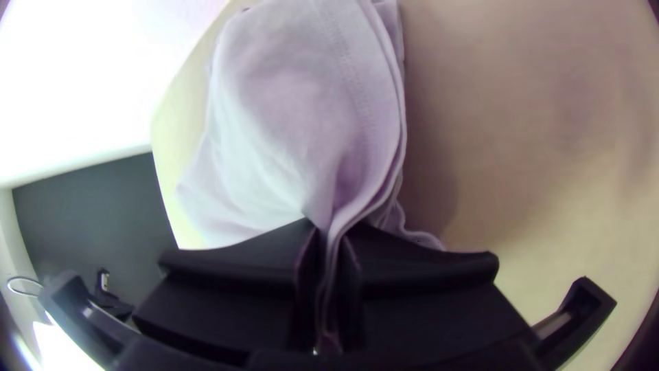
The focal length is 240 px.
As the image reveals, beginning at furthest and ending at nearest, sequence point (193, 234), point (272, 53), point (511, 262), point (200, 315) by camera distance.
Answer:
point (193, 234), point (272, 53), point (511, 262), point (200, 315)

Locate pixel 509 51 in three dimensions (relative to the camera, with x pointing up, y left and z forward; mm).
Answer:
(41, -71, 65)

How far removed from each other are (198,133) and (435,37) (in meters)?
0.28

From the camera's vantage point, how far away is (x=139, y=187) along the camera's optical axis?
125.5cm

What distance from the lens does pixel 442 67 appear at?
86mm

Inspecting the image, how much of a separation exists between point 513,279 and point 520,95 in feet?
0.28

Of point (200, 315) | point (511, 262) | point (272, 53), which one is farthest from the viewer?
point (272, 53)

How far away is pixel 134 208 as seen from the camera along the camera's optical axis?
120.6cm

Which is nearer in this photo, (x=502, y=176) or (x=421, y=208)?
(x=502, y=176)

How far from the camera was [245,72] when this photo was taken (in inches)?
4.64

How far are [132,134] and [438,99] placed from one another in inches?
36.55

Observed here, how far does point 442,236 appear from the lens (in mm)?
99

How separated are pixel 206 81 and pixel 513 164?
28.1 cm

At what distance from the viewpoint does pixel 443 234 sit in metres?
0.10

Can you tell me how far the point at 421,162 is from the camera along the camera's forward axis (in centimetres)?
10.0

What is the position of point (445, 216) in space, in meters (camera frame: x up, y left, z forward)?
(-0.027, -0.054, 0.097)

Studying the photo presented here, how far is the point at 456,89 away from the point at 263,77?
9.4cm

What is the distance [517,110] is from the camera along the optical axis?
0.07 metres

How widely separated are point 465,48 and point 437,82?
0.02 metres

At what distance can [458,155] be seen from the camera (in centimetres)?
8.9

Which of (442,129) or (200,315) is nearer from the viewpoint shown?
(200,315)

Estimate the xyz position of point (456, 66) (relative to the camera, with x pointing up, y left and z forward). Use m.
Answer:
(0.037, -0.053, 0.081)

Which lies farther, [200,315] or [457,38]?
[457,38]
